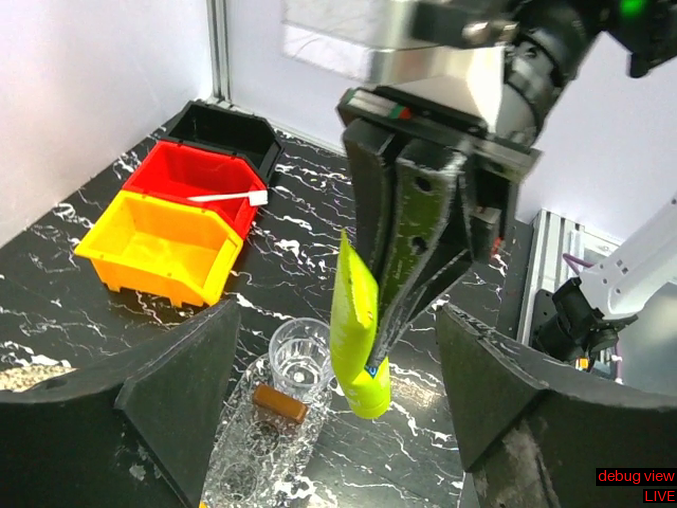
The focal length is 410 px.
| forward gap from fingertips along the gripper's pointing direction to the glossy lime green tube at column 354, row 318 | 1 centimetre |
